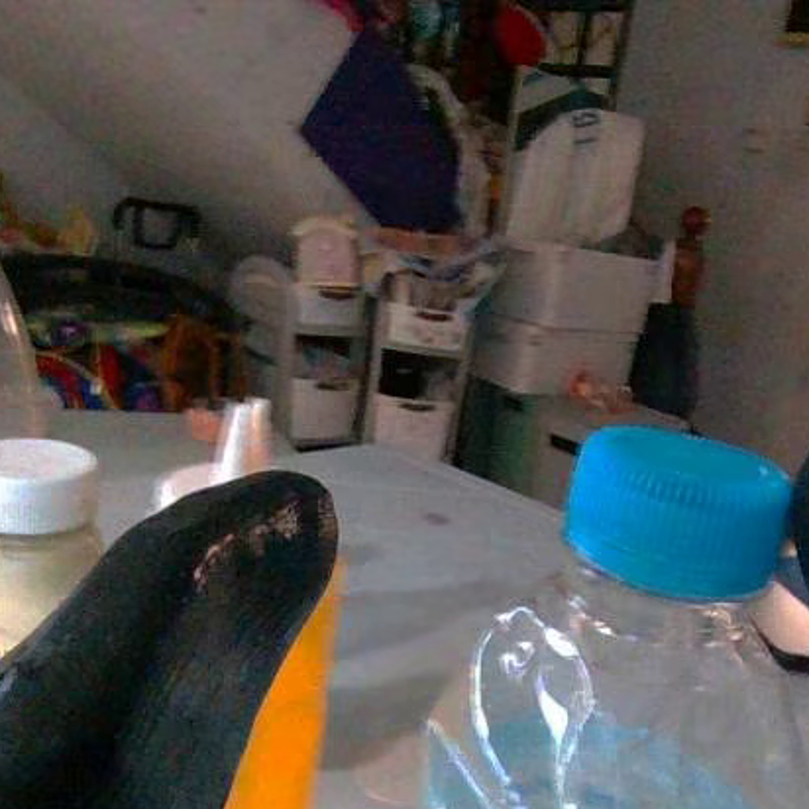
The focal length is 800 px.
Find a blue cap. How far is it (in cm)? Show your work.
Location: (676, 515)
Endpoints: (568, 485), (780, 544)
Apparent span = sqrt((780 - 568)**2 + (544 - 485)**2) = 220 px
Real span ~ 2.8 cm
Distance = focal length * real span / apparent span = 800 * 2.8 / 220 = 10.2 cm
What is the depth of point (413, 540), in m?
0.60
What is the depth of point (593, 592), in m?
0.11
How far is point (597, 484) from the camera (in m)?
0.10
